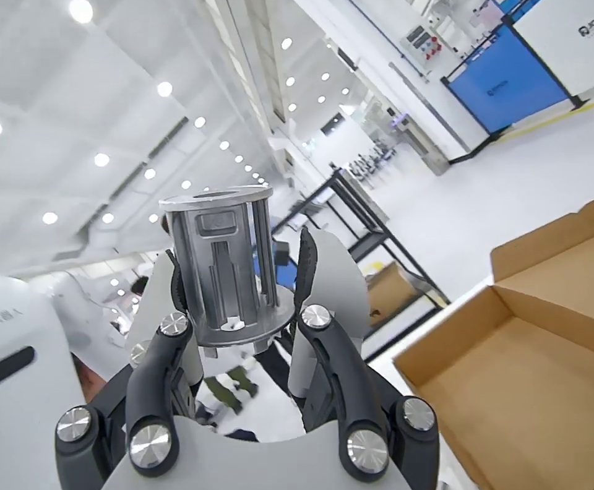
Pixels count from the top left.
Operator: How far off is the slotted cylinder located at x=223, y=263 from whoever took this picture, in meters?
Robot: 0.107 m
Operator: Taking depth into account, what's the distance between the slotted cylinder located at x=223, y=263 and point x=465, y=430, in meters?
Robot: 0.456 m
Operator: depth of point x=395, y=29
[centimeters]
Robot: 345.4 cm
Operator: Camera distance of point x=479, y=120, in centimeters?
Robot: 390.0 cm
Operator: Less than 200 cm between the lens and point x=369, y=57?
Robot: no
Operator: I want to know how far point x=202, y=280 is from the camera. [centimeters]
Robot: 10.7 cm
